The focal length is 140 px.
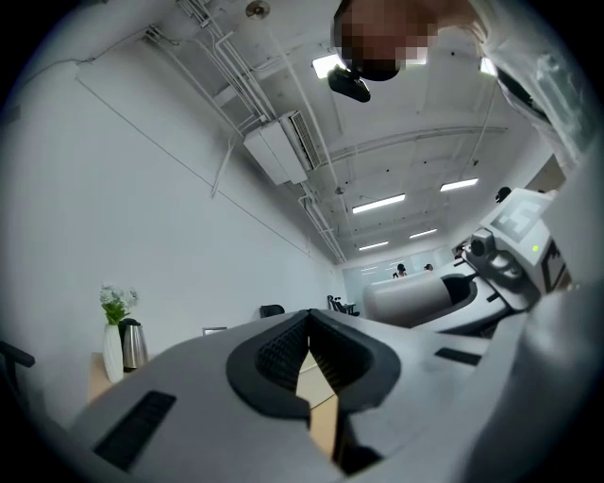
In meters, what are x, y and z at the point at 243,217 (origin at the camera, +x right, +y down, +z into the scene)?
(-0.722, -0.297, 1.615)

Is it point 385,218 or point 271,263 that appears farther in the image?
point 385,218

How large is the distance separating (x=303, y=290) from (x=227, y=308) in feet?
5.622

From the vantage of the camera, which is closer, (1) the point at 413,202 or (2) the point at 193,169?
(2) the point at 193,169

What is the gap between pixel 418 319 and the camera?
0.372 feet

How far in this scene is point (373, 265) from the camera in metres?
5.603

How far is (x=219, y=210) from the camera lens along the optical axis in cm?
128.1

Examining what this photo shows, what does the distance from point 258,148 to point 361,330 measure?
2.100 metres

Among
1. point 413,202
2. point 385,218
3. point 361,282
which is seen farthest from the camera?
point 361,282

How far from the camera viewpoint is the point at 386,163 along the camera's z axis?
108.47 inches

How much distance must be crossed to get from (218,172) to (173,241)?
93.5 centimetres

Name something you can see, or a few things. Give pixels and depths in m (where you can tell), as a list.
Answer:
- pale grey plastic cup (401, 301): 0.130 m
- steel kettle (133, 344)

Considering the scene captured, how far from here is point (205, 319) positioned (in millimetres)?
882

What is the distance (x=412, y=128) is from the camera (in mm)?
1762

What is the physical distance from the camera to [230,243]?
4.413 feet

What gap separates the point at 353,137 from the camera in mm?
2064

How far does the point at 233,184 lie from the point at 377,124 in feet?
8.023

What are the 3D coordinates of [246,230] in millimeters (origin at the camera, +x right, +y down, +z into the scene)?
(-681, -137, 1614)
